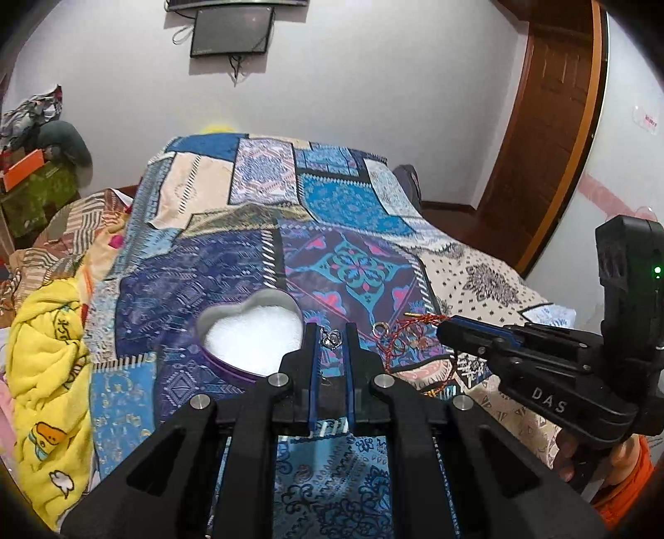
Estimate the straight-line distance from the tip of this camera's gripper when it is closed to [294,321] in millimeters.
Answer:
105

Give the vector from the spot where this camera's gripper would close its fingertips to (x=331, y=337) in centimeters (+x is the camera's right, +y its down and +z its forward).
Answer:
(-0.1, 3.8, 12.7)

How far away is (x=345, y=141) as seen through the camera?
142.6 centimetres

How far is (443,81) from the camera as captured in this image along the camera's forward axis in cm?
125.2

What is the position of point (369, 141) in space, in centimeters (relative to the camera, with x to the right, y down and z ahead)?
(23.3, -79.8, 146.4)

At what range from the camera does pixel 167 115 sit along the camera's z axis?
979 mm

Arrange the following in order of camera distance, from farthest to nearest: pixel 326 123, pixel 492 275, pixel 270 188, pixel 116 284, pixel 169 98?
pixel 326 123, pixel 169 98, pixel 270 188, pixel 492 275, pixel 116 284

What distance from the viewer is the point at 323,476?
14.1 centimetres

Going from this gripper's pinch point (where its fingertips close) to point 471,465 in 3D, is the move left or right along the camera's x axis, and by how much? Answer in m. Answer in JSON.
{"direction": "right", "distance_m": 0.034}

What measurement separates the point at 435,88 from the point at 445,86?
9.4 centimetres

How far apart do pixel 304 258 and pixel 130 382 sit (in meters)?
0.250

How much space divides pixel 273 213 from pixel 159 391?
337 millimetres

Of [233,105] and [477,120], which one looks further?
[477,120]

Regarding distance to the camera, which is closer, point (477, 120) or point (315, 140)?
point (315, 140)

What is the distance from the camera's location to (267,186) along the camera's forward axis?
593 mm

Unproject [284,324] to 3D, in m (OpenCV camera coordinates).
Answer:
(-0.044, 0.052, 0.225)

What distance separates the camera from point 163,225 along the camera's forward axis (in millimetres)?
390

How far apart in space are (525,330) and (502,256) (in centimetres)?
197.1

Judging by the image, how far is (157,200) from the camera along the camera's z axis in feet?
1.411

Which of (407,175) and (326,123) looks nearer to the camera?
(326,123)

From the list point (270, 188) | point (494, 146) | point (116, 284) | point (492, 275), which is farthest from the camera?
point (494, 146)

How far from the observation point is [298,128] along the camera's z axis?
4.256 feet

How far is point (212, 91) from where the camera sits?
3.257ft

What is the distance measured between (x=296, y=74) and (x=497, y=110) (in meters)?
1.614

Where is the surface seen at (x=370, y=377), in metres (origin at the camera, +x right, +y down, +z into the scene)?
(0.013, 0.037, 0.080)

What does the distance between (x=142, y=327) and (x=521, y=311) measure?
0.461 metres

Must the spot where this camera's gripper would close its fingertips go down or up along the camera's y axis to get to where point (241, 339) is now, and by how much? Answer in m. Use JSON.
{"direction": "down", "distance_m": 0.028}
